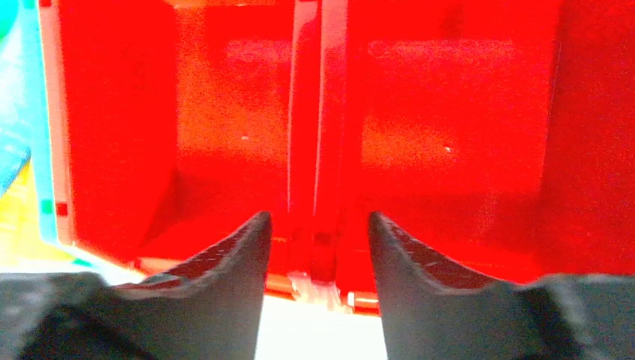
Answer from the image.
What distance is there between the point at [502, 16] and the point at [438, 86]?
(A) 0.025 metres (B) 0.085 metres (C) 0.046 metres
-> (C) 0.046 metres
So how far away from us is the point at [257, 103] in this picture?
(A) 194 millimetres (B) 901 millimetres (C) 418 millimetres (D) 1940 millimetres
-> (A) 194 millimetres
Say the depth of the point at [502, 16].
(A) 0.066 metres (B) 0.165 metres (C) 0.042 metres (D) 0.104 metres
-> (B) 0.165 metres
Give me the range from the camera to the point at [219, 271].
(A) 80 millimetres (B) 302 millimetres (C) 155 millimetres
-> (A) 80 millimetres
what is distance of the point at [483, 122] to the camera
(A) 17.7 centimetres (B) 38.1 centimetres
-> (A) 17.7 centimetres
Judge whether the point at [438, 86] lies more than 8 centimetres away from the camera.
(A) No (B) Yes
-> (B) Yes
